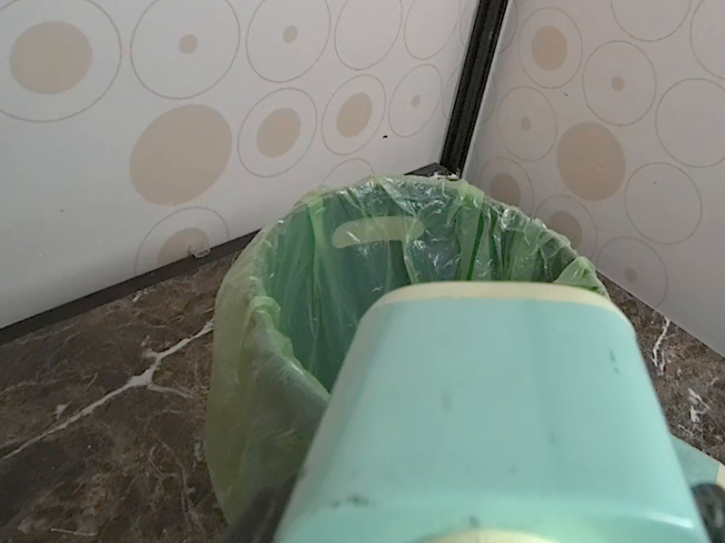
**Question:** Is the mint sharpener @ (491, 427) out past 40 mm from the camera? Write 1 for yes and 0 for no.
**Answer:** 1

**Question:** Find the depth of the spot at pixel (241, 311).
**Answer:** The spot at pixel (241, 311) sits about 310 mm away.

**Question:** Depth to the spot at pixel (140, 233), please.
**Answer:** Around 694 mm.

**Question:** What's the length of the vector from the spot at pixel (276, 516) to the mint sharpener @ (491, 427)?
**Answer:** About 32 mm apart.

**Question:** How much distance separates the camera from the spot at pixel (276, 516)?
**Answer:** Close to 97 mm.

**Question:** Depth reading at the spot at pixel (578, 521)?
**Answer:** Maybe 75 mm.

